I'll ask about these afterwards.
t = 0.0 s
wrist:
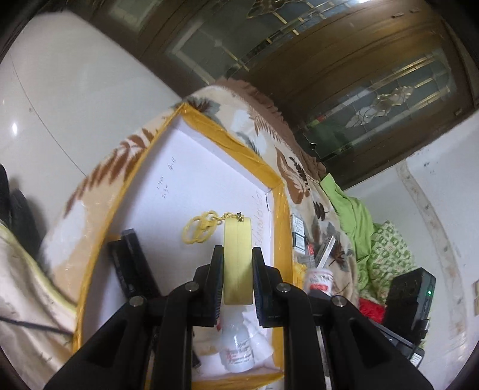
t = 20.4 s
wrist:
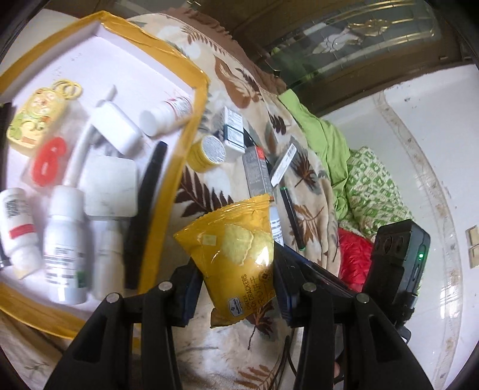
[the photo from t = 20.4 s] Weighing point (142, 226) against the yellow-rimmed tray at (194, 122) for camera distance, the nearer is point (142, 226).
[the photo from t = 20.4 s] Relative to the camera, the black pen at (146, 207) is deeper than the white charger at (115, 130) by 37mm.
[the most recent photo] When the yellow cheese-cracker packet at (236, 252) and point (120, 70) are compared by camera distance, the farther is point (120, 70).
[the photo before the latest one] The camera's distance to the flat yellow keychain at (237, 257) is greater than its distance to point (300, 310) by 45mm.
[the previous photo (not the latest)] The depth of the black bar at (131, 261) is 128mm.
